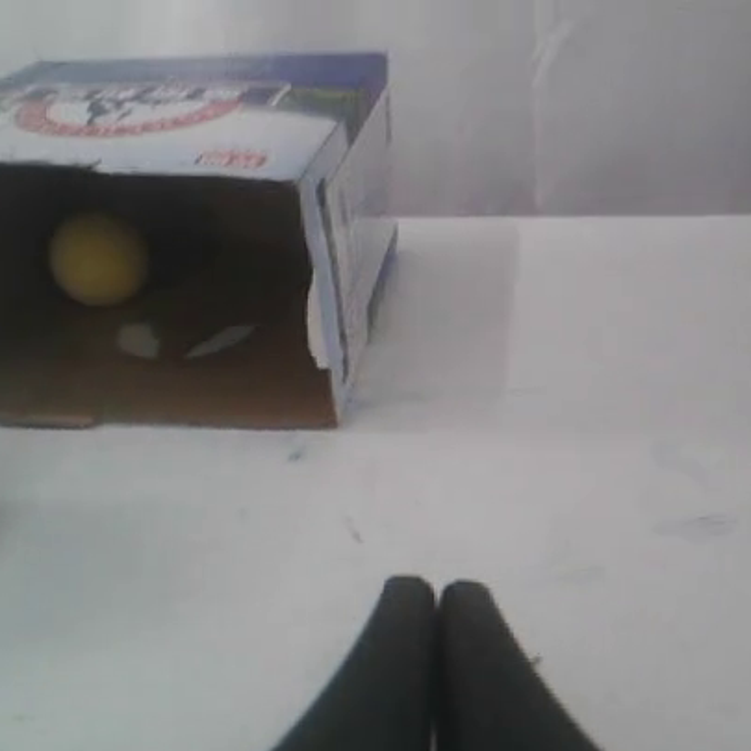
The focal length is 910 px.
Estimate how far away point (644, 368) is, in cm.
50.2
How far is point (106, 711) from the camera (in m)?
0.326
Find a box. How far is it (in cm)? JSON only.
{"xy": [247, 162], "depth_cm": 40.8}
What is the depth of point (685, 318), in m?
0.545
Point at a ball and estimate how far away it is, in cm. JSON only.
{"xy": [95, 251], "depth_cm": 56.8}
